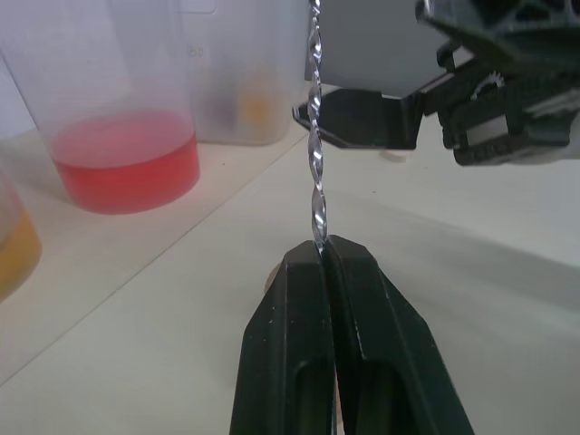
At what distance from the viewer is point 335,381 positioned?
63 millimetres

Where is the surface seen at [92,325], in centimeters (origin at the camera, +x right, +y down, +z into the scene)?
(-16.4, 9.2, 29.5)

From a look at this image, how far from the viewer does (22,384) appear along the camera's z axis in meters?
0.255

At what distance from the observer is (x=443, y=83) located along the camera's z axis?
0.175 m

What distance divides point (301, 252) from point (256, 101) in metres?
0.438

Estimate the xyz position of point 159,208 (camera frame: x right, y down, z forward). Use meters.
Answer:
(-0.155, -0.008, 0.428)

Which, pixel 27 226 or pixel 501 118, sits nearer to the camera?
pixel 501 118

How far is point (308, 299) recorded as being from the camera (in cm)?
6.5

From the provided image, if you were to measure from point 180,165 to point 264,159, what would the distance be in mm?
133

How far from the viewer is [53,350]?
277 mm

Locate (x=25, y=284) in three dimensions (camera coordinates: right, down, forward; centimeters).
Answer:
(-25.1, 6.5, 33.6)

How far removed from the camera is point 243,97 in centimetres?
48.2

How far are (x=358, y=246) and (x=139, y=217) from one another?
383 mm

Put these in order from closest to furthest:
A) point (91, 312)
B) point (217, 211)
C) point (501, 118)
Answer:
point (501, 118) → point (91, 312) → point (217, 211)

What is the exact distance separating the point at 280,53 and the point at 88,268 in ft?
1.100

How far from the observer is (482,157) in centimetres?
15.9

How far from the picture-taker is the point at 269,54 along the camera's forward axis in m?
0.444

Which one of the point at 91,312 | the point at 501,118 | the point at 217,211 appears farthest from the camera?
the point at 217,211

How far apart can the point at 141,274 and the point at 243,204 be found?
142mm

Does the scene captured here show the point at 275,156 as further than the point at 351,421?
Yes

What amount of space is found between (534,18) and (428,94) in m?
0.103

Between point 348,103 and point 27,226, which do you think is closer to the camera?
point 348,103

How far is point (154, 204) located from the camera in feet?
1.357
